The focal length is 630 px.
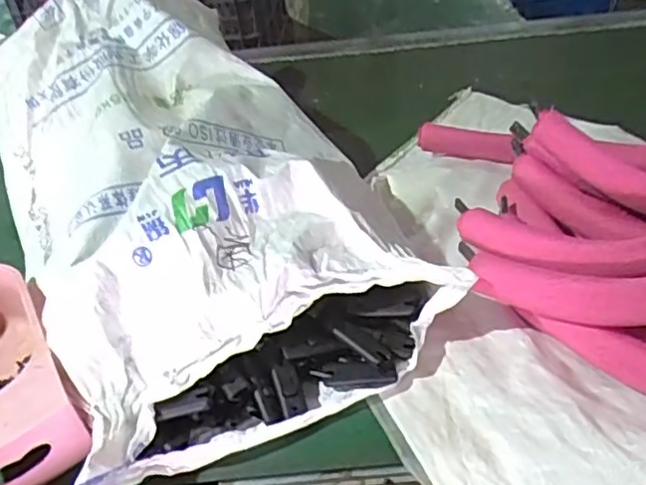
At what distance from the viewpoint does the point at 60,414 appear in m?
0.605

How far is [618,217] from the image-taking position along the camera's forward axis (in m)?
0.756

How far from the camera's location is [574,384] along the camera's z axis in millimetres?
652

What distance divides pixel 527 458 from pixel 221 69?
67.2 cm

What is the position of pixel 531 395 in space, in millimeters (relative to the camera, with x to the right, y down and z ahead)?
(214, 158, 642)

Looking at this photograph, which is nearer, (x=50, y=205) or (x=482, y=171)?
(x=50, y=205)

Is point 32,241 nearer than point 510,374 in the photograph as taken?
No

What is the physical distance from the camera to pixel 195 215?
26.46 inches

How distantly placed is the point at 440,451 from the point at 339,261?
225mm

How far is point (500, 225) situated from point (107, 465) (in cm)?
46.1

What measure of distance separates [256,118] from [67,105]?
0.274 meters

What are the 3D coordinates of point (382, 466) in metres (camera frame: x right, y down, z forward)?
(0.058, 0.218, 0.611)

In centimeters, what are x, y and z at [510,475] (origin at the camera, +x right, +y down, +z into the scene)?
(17.4, 21.6, 57.8)

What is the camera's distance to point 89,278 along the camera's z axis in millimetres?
650

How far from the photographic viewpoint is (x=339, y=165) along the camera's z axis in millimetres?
913

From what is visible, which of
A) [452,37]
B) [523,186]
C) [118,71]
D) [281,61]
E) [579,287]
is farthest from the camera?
[452,37]

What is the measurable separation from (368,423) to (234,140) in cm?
40.7

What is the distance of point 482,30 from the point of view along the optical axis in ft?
6.245

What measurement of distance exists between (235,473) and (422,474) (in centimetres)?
18.1

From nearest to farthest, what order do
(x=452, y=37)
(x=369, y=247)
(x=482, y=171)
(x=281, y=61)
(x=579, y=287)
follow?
1. (x=579, y=287)
2. (x=369, y=247)
3. (x=482, y=171)
4. (x=281, y=61)
5. (x=452, y=37)

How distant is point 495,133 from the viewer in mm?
1051

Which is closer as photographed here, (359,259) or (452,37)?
(359,259)

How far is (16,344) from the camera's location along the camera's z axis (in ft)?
2.621
